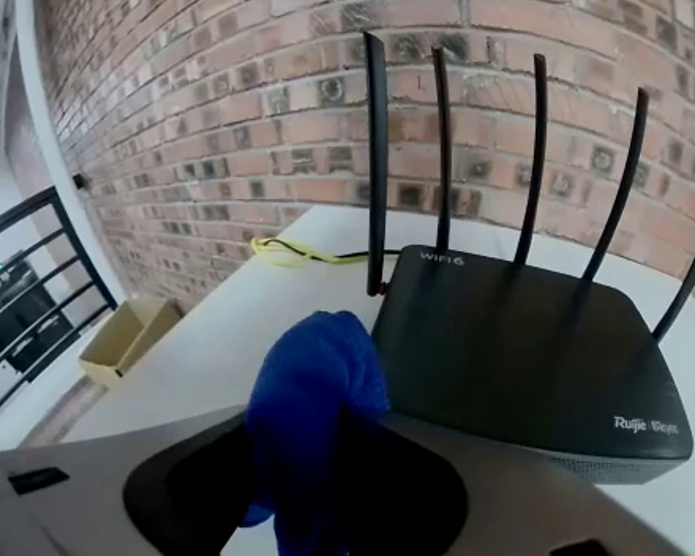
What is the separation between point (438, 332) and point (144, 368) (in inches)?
9.63

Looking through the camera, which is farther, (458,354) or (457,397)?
(458,354)

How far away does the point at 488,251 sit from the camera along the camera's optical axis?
32.5cm

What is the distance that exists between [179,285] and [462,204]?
1.096 metres

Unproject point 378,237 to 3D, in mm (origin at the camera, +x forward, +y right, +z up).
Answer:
(189, 25, 32)

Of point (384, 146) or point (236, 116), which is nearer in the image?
point (384, 146)

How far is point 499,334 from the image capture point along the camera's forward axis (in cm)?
14.8

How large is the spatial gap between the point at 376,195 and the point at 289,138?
0.356 metres

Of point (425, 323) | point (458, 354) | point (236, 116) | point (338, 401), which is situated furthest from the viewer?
point (236, 116)

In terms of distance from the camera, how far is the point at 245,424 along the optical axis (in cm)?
7.5

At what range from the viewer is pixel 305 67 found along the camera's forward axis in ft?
1.103

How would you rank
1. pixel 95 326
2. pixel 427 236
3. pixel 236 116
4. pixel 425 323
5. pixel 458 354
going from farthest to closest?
pixel 95 326 → pixel 236 116 → pixel 427 236 → pixel 425 323 → pixel 458 354

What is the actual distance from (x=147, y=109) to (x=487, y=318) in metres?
0.882

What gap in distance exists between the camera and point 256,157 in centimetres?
46.5

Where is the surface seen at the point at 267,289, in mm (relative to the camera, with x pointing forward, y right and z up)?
(255, -89, -13)

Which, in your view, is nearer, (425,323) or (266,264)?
(425,323)

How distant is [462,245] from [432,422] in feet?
0.944

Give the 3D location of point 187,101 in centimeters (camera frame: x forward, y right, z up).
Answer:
(41.8, -36.7, 43.8)

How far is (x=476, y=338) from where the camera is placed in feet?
0.476

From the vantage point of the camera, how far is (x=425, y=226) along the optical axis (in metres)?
0.389

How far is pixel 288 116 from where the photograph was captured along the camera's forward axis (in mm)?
397

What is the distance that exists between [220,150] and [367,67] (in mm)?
498

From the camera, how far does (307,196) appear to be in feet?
1.594
